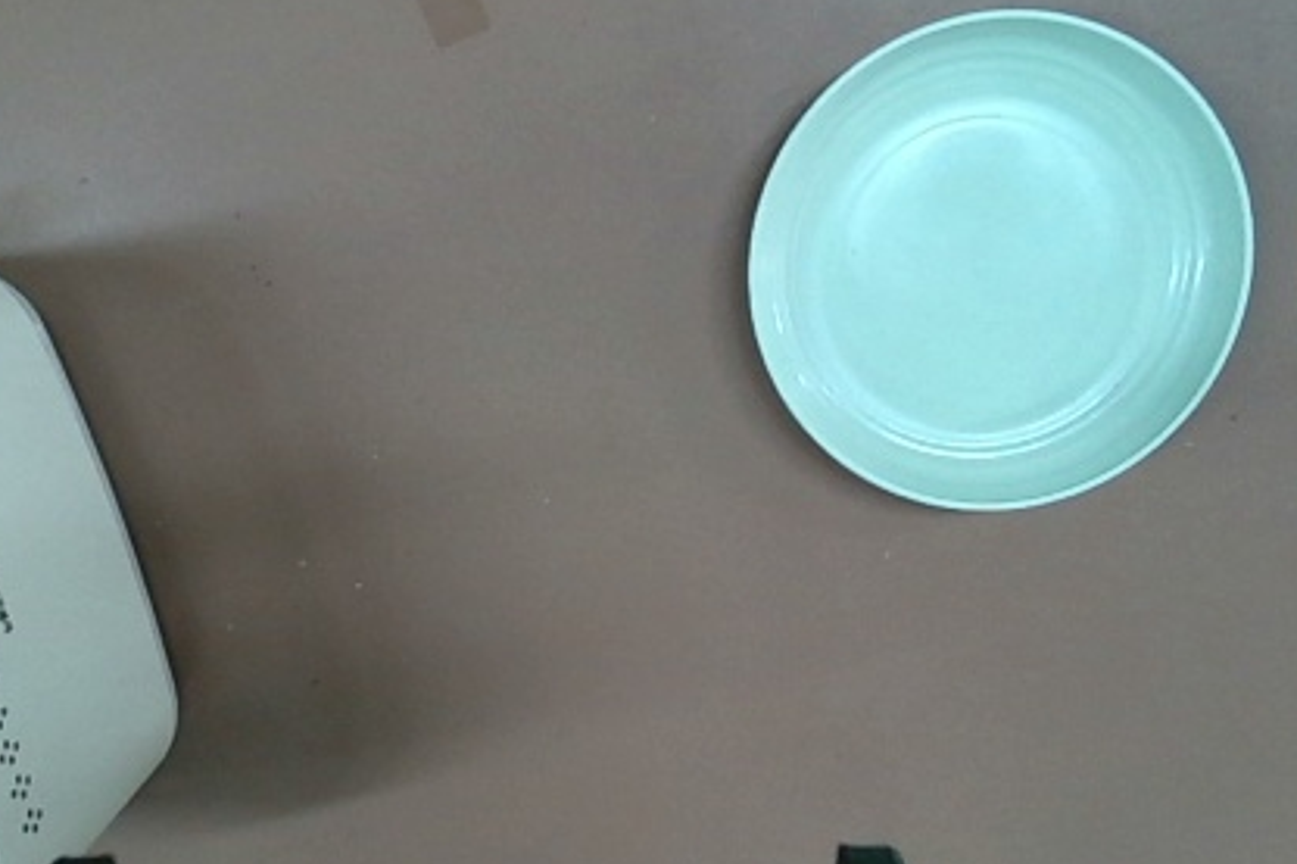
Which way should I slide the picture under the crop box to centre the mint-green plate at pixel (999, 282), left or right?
left
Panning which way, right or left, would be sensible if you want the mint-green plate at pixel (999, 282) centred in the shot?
right
